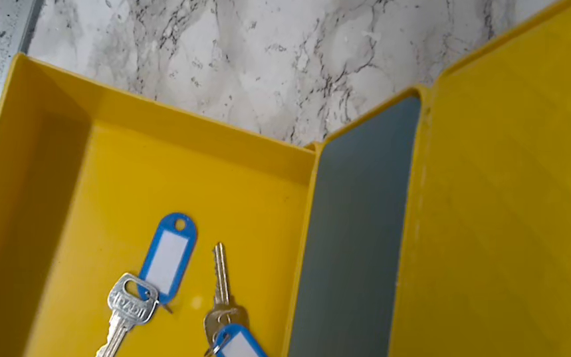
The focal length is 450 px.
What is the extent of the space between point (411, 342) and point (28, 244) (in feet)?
0.637

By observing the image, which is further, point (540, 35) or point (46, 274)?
point (46, 274)

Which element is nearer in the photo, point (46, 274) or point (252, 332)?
point (46, 274)

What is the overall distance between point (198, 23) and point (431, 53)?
17.0cm

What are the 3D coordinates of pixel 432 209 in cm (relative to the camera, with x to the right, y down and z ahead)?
(3.7, 0.7, 12.3)

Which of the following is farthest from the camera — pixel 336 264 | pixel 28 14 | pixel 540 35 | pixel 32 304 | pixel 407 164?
pixel 28 14

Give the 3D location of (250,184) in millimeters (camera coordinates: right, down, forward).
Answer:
(-23, 3, 267)

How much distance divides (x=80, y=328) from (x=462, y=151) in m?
0.201

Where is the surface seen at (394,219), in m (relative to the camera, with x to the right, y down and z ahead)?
(0.031, 0.011, 0.138)

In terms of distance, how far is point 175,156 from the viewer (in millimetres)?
254

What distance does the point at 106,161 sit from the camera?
24.0 cm

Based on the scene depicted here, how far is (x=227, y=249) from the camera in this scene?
257 mm

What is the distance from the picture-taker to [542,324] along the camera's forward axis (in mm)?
88

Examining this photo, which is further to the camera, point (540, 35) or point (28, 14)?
point (28, 14)

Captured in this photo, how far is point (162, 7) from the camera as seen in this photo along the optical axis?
26.7cm

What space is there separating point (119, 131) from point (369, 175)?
152 mm

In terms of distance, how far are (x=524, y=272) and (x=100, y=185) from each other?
20.7 cm

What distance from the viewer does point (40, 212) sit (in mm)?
223

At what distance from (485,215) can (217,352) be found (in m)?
0.179

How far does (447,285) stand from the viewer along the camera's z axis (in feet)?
0.366

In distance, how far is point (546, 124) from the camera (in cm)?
9.7

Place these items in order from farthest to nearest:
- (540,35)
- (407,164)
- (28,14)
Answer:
(28,14)
(407,164)
(540,35)

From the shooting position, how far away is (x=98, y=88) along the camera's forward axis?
193 millimetres
